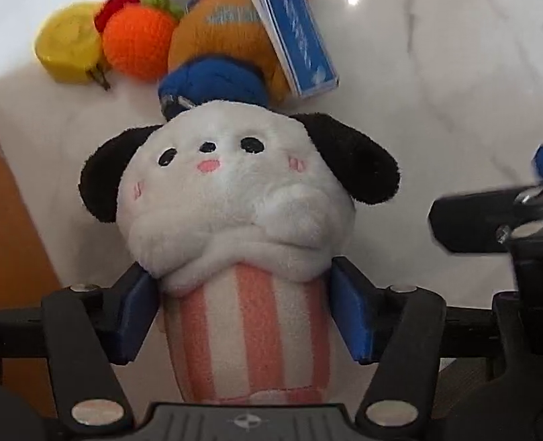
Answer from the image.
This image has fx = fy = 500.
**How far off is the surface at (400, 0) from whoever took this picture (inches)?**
11 in from the camera.

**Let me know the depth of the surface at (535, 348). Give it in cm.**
I'd estimate 8 cm.

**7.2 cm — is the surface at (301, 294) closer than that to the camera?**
no

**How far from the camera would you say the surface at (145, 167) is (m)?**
0.16 m.

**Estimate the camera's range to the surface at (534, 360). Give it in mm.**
Maybe 72 mm.

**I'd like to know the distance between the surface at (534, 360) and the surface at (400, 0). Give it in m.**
The distance is about 0.25 m.

